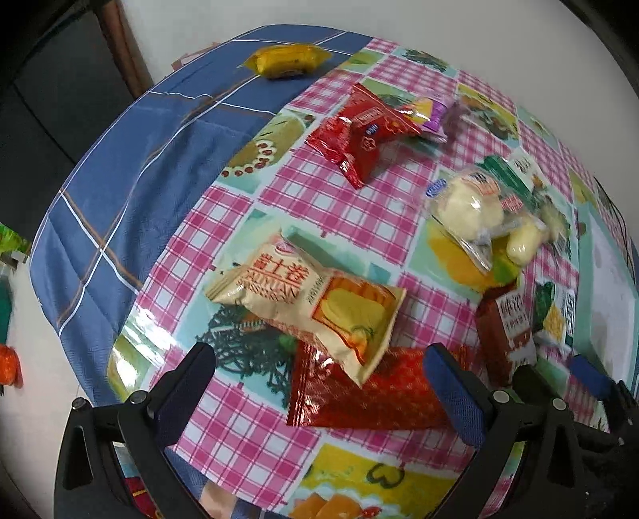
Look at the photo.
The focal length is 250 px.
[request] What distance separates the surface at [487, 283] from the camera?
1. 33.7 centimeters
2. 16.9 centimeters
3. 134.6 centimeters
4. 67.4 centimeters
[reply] 2
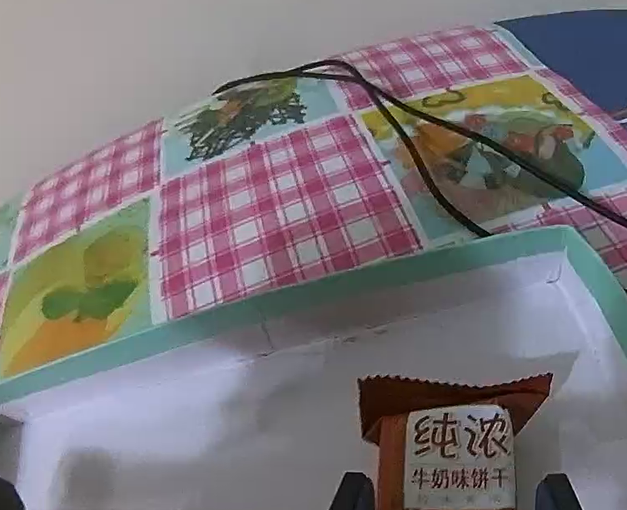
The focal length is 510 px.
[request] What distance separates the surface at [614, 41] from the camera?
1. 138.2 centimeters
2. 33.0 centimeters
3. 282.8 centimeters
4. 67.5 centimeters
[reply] 2
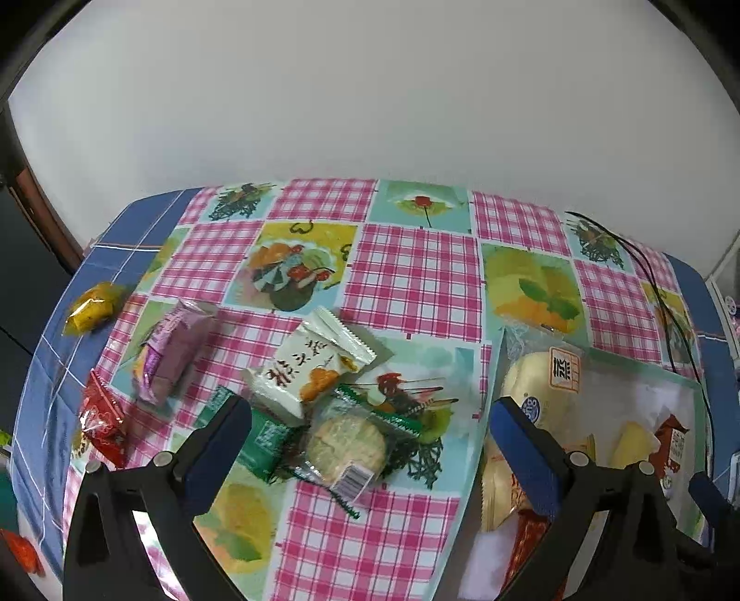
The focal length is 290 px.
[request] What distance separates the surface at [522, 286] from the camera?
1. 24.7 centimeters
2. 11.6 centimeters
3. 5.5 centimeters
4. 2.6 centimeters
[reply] 1
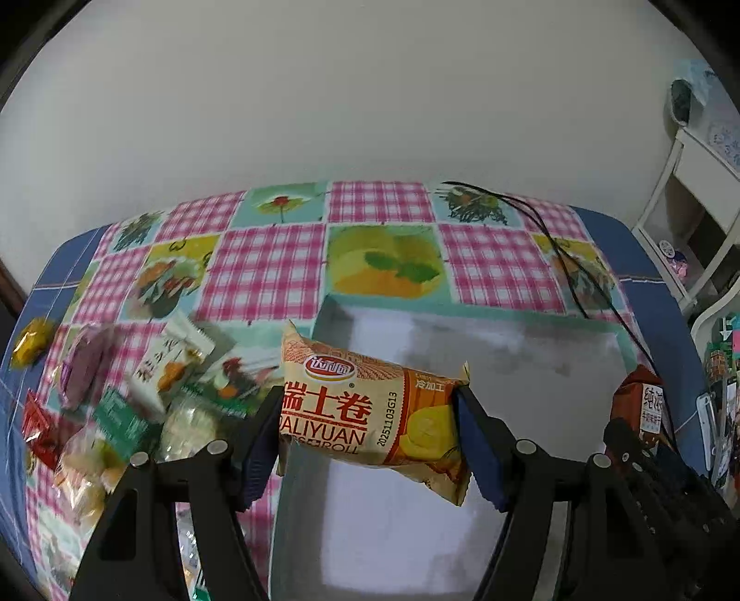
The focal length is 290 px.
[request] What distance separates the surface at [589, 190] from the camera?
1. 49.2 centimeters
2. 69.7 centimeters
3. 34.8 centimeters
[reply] 3
